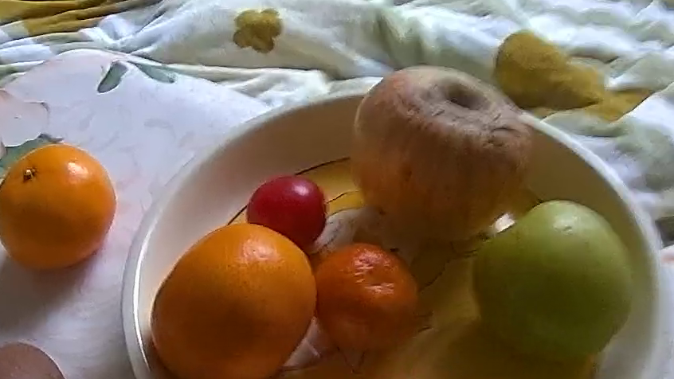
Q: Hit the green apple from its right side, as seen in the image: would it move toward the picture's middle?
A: yes
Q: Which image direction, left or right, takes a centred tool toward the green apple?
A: right
